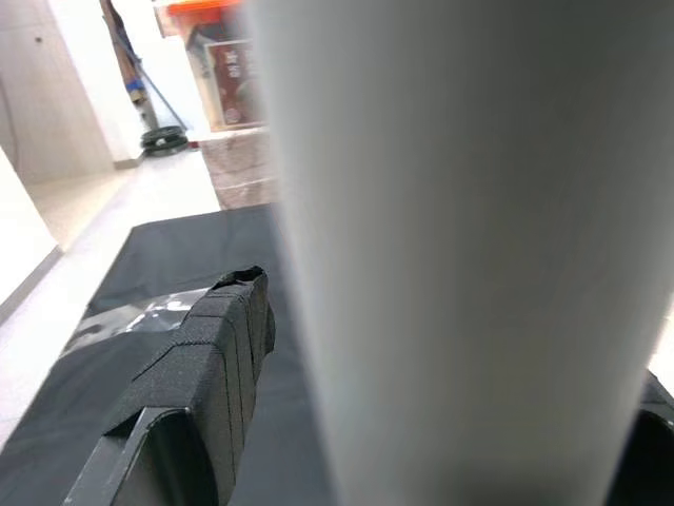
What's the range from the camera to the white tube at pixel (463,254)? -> 1.8 inches
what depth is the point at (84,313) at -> 17.6 inches
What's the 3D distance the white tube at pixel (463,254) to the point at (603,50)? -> 0.9 inches
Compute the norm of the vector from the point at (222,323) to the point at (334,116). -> 1.7 inches
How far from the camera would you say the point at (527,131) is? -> 1.6 inches
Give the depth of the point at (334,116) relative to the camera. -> 2.0 inches
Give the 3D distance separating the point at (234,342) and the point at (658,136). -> 2.7 inches
